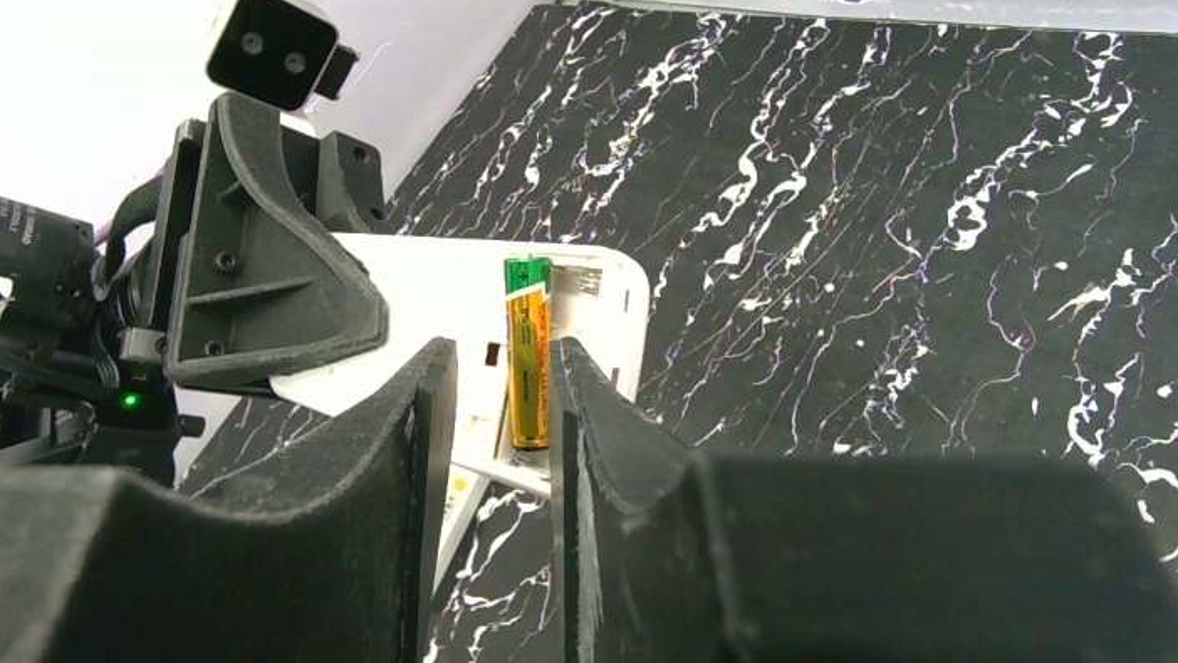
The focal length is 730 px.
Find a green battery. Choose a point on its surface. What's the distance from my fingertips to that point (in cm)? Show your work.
Where the fingertips would meet: at (498, 354), depth ≈ 14.9 cm
Green battery: at (527, 269), depth ≈ 15.5 cm
Ahead = object depth - fingertip depth = 15.5 - 14.9 = 0.6 cm
Right of the fingertips ≈ 0.6 cm
Down from the fingertips ≈ -1.7 cm
Straight-line distance = √(ahead² + right² + down²) = √(0.6² + 0.6² + (-1.7)²) = 1.9 cm
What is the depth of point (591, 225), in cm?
65.9
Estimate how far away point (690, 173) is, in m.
0.64
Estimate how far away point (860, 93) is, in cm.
59.3
